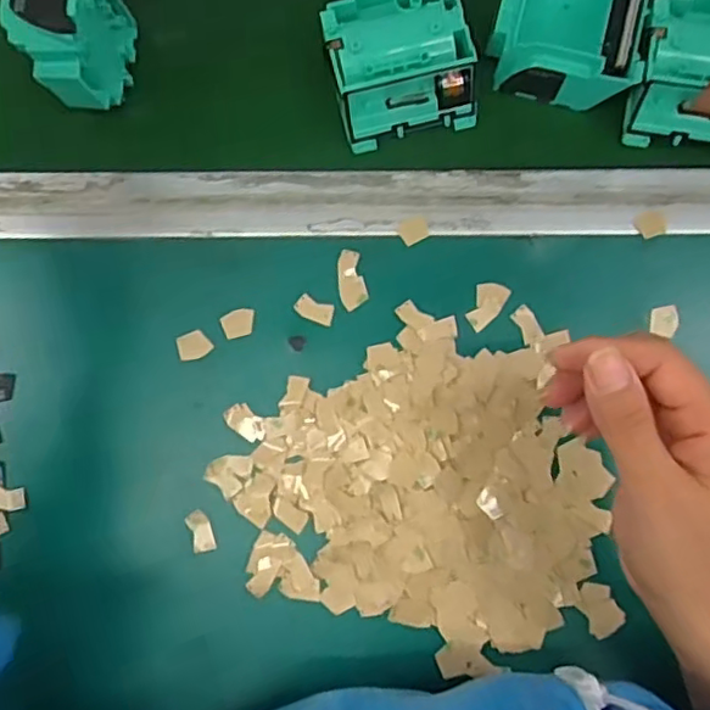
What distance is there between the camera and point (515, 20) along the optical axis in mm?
374

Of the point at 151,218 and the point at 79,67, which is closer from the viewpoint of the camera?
the point at 79,67

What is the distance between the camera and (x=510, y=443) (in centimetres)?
36.8

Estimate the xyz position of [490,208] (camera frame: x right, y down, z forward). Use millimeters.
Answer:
(74, -80, 386)

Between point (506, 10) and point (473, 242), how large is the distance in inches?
5.00

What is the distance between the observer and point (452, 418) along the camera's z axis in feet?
1.196

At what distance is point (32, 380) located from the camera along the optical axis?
0.383 meters

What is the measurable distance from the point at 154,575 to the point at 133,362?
111 mm

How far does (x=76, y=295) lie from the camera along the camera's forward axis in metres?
0.386

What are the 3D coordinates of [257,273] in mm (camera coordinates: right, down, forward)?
(-52, -44, 386)

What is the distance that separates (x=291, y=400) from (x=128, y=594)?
13.1 centimetres

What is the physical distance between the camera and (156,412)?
1.249 ft

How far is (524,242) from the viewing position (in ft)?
1.265

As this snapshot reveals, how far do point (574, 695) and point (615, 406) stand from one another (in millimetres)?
113

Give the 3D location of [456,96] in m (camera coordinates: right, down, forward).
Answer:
(0.054, -0.139, 0.377)

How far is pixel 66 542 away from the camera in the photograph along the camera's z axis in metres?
0.378

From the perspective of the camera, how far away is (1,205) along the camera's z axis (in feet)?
1.299

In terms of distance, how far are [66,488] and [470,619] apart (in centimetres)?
21.7

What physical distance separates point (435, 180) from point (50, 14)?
20.8 cm
